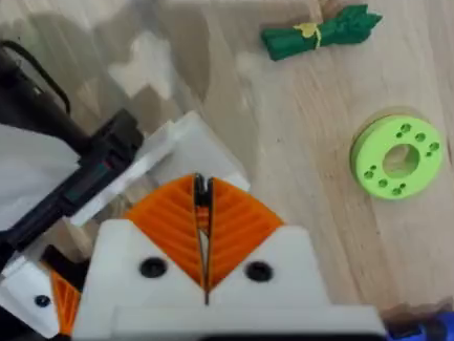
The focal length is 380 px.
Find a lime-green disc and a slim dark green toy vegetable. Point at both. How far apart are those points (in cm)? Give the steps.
Lime-green disc: pixel (397, 147), depth ≈ 40.0 cm
Slim dark green toy vegetable: pixel (346, 29), depth ≈ 33.9 cm
Gap across the image ≈ 12.7 cm
Depth gap = 40.0 − 33.9 = 6.1 cm
Total distance = √(gap across the image² + depth gap²) = √(12.7² + 6.1²) = 14.1 cm
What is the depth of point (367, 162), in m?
0.387
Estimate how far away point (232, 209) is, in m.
0.173
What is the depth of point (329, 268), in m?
0.454
